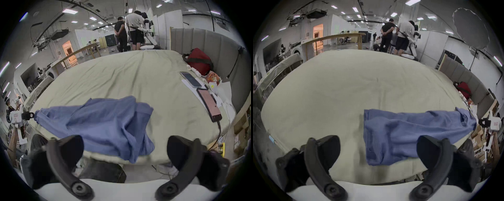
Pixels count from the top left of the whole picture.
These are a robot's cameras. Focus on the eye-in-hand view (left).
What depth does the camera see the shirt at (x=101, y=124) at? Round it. 8 in
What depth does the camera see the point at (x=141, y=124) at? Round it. 7 in
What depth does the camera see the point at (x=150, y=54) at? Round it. 26 in
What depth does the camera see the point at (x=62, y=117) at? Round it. 9 in
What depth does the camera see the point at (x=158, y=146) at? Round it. 5 in
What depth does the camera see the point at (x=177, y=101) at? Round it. 8 in
